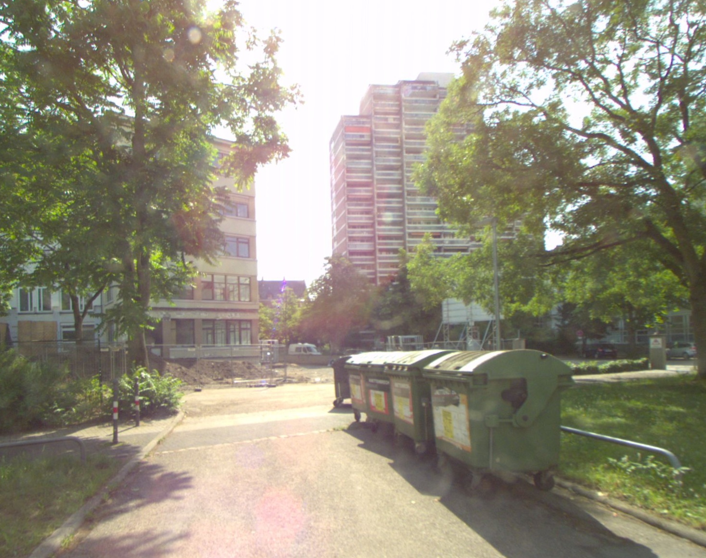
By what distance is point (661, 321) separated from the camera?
160ft

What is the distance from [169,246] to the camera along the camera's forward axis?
7.77 metres

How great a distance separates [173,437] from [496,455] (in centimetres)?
643

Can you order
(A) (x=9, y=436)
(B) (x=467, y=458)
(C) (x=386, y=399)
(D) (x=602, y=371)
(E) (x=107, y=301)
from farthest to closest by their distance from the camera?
(E) (x=107, y=301), (D) (x=602, y=371), (A) (x=9, y=436), (C) (x=386, y=399), (B) (x=467, y=458)

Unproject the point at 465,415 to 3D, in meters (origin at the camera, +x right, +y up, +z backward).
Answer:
(1.14, -1.44, -4.73)

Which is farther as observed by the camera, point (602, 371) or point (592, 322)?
point (592, 322)

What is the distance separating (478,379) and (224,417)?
7854mm

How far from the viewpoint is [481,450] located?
13.5ft

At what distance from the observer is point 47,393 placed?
8060 millimetres

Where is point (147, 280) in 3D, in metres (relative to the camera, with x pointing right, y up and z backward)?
(-4.63, 0.02, -9.32)

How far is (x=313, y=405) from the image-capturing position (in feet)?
46.8

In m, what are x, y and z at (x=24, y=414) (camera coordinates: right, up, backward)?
(-6.40, -2.57, -7.30)

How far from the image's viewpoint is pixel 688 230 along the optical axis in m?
18.0

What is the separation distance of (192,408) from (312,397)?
5.50 meters

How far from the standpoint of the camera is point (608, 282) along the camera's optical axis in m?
17.9

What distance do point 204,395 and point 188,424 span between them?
7754mm

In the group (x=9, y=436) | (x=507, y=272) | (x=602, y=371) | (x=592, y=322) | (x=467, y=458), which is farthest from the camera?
(x=592, y=322)

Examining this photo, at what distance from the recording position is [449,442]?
15.4 ft

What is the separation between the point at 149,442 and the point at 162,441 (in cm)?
24

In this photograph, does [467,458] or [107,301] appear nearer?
[467,458]

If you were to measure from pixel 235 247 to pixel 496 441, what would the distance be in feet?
135

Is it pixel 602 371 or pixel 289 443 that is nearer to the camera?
pixel 289 443

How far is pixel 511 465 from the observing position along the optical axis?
3.65 meters
